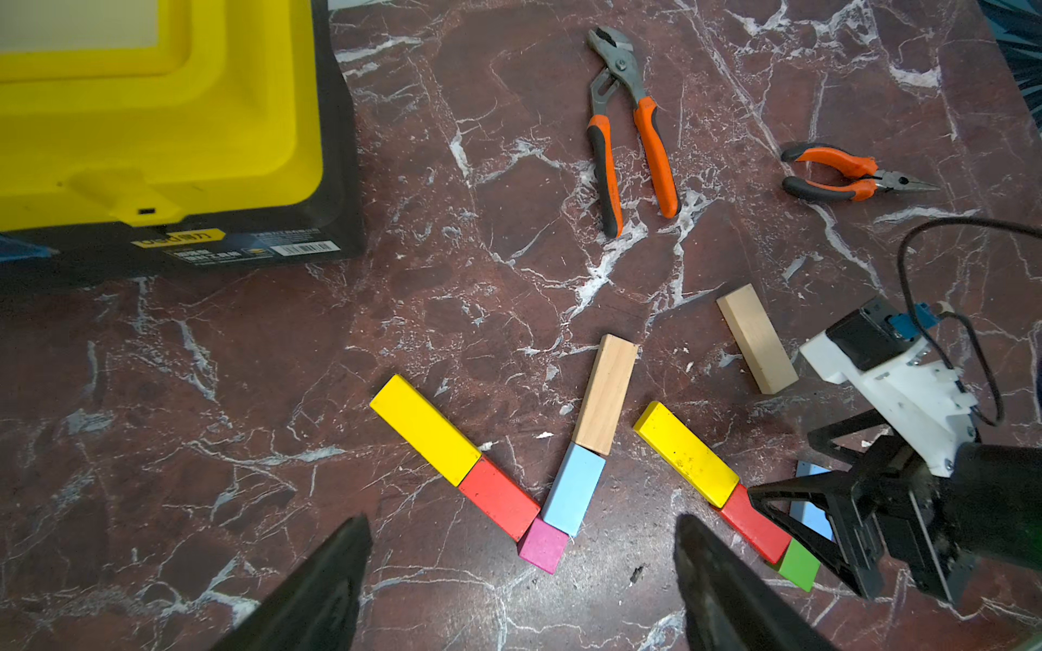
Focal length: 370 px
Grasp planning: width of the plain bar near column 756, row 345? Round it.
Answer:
About 4 cm
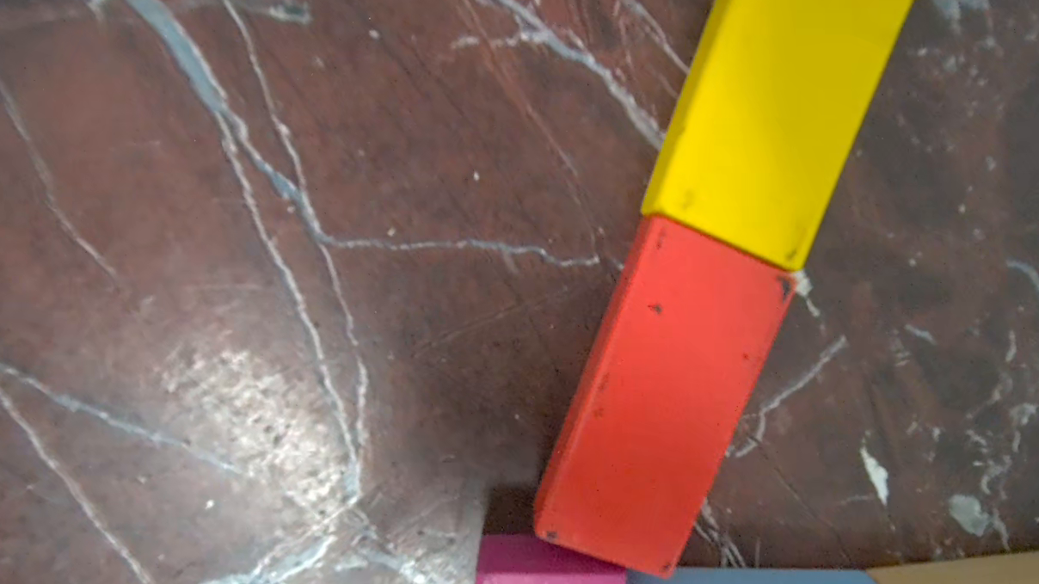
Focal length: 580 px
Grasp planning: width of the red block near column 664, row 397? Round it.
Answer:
About 3 cm
